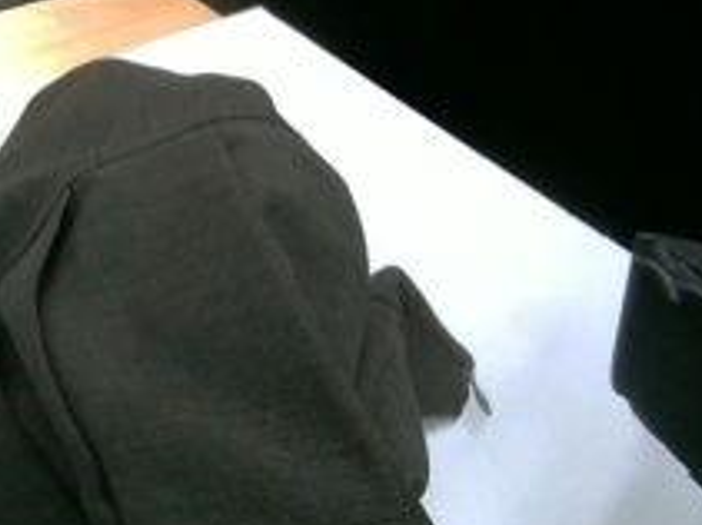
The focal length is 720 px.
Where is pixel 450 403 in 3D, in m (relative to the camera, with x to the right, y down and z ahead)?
(0.039, 0.058, 0.313)

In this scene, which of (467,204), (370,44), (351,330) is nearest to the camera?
(351,330)

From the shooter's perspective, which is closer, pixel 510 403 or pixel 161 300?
pixel 161 300

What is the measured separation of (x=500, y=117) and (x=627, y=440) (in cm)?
84.9

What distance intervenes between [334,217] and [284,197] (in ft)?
0.063

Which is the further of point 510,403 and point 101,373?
point 510,403

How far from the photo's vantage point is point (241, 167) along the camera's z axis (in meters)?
0.187

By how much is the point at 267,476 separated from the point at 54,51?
0.368 m

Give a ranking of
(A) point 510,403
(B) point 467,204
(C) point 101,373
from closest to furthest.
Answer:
(C) point 101,373 → (A) point 510,403 → (B) point 467,204

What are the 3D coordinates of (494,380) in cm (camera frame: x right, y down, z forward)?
(6.1, 5.2, 33.7)

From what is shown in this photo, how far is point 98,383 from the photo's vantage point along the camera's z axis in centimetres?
14.3

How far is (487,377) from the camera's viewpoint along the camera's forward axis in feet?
1.107

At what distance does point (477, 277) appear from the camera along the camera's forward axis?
0.380m

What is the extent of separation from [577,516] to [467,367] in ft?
0.225

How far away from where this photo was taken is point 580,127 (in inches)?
41.83

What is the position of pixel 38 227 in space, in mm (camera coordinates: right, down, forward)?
(-92, -10, 201)

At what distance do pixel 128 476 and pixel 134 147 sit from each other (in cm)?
10.8

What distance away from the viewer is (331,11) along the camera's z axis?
125.1 cm

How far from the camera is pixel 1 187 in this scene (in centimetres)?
21.6

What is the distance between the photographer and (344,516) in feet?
0.432

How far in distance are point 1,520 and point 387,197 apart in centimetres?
27.6

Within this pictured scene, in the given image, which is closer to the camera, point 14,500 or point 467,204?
point 14,500

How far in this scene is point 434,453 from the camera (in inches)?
11.78
